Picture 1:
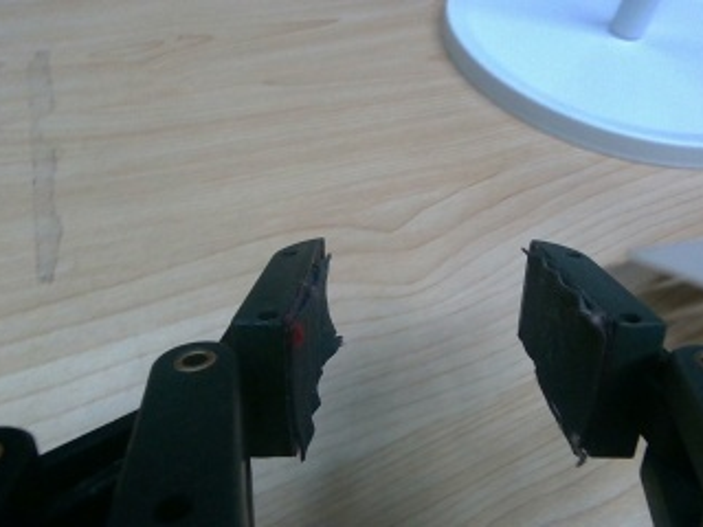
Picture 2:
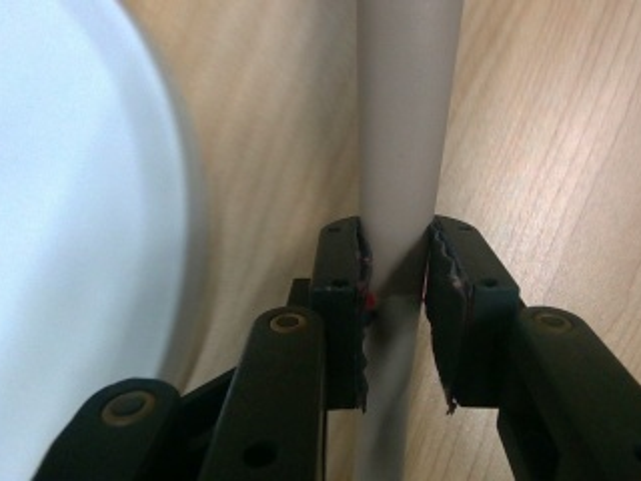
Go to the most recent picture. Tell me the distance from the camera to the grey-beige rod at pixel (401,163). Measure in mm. ~81 mm.
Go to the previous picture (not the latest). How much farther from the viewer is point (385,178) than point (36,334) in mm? ~46 mm.
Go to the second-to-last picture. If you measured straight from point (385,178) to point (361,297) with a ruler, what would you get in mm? ~59 mm.
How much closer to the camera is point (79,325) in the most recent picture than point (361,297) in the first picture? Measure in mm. 42 mm.
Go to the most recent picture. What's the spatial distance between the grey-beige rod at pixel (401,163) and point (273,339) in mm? ~39 mm.
